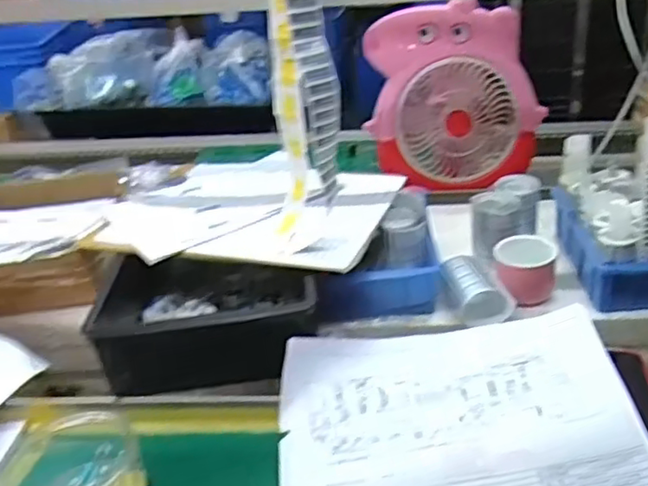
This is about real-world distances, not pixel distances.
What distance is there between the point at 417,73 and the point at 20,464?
26.39 inches

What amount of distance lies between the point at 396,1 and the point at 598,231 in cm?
47.6

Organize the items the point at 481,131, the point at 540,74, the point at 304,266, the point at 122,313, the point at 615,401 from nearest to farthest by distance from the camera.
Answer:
1. the point at 615,401
2. the point at 304,266
3. the point at 122,313
4. the point at 481,131
5. the point at 540,74

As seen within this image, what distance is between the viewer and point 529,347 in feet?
1.812

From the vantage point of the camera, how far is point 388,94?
0.900 metres

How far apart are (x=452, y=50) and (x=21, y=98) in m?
0.982

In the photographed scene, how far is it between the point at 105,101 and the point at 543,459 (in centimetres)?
124.2

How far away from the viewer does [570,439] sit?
477 millimetres

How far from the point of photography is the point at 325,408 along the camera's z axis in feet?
1.798

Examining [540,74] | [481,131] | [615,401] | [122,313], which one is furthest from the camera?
[540,74]

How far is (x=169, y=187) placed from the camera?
76.0cm

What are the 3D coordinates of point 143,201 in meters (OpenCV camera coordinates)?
(-0.207, -0.047, 0.734)

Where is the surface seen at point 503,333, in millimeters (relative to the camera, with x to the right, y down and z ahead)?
(171, 86, 573)

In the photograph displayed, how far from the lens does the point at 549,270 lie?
0.618 m

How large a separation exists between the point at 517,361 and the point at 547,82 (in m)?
1.063

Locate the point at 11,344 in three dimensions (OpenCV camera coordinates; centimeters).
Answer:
(-32.0, 10.5, 66.8)

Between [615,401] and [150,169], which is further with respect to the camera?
[150,169]

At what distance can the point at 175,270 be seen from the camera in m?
0.706

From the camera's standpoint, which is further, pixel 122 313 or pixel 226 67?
pixel 226 67

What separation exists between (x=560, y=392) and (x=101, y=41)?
134.1cm

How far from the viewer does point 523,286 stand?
623 mm

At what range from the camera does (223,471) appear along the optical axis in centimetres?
51.8
